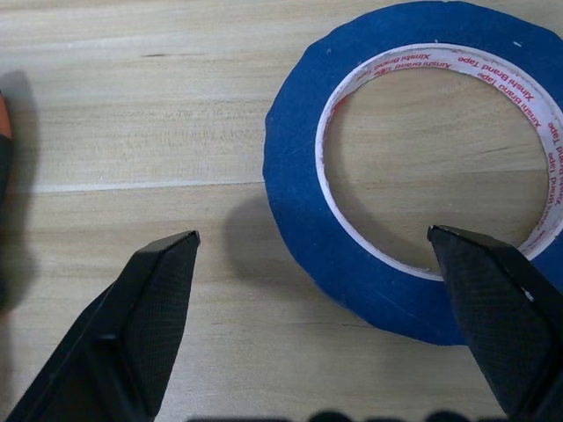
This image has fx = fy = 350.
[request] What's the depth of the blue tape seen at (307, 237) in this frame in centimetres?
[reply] That's 11.2 centimetres.
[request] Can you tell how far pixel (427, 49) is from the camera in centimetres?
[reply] Around 12.5 centimetres.
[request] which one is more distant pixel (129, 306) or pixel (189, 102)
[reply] pixel (189, 102)
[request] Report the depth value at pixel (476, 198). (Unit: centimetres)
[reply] That's 11.9 centimetres.
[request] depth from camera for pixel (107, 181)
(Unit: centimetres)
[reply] Its depth is about 13.0 centimetres.
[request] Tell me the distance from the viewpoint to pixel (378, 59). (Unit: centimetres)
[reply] 12.5 centimetres, roughly.
